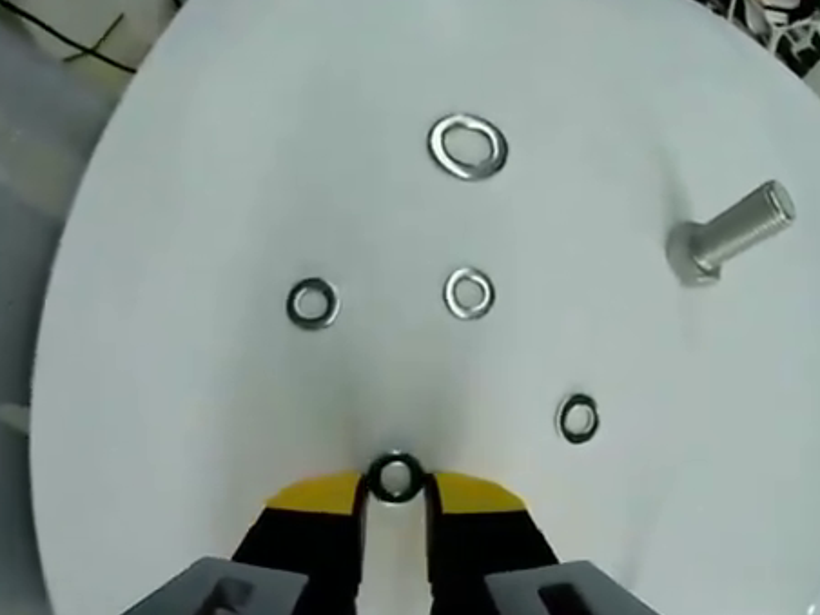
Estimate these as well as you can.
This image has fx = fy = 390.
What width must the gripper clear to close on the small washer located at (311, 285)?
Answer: 1.8 centimetres
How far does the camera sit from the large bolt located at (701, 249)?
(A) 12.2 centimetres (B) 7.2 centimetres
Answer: (A) 12.2 centimetres
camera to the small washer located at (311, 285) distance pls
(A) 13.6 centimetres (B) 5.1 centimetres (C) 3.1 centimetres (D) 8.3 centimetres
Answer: (A) 13.6 centimetres
